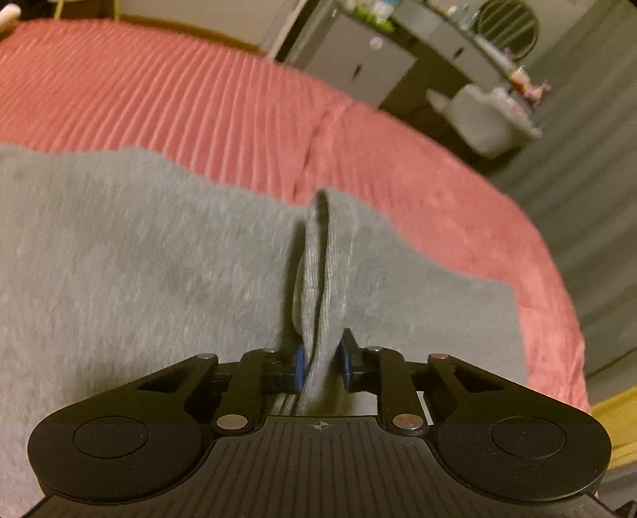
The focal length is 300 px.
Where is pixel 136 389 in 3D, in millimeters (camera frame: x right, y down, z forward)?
(-49, 33, 68)

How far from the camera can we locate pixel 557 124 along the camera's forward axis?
1.124m

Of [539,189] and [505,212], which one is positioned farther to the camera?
[539,189]

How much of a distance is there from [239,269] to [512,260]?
17.54 inches

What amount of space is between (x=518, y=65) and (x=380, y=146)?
6.272ft

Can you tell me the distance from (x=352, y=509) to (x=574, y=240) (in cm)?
155.0

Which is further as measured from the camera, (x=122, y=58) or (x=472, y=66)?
(x=472, y=66)

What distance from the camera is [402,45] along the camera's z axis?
106.3 centimetres

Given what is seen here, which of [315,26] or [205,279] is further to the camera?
[315,26]

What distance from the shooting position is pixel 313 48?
43.57 inches

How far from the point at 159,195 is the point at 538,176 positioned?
174.3 cm

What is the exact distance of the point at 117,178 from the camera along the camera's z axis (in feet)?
0.484

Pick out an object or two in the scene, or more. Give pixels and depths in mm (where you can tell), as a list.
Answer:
- red ribbed bedspread [199, 100]: 236 mm
- grey curtain [589, 199]
- ribbed cuff [319, 259]
- grey cabinet [358, 68]: 1154 mm
- pale chair [482, 120]: 1126 mm

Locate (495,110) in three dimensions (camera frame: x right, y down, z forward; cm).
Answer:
(80.7, -71.5, 104.9)

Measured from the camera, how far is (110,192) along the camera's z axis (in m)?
0.142

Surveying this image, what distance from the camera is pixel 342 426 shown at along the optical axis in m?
0.063

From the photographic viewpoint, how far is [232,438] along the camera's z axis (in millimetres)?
57

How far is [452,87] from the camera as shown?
1.240 meters
